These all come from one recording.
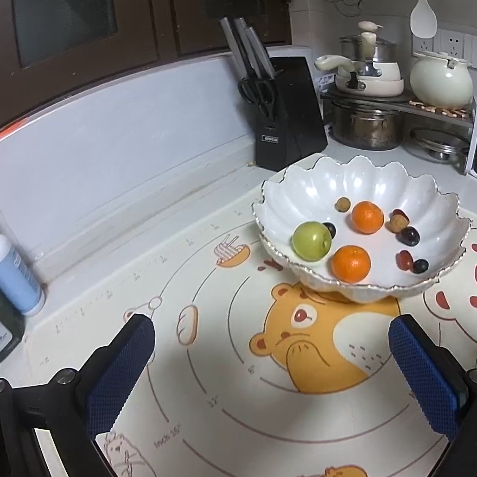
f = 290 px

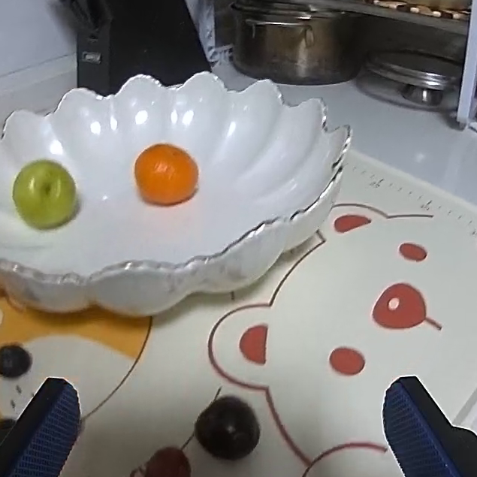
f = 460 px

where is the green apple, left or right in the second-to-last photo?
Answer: Right.
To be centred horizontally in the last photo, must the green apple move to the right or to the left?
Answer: Right.
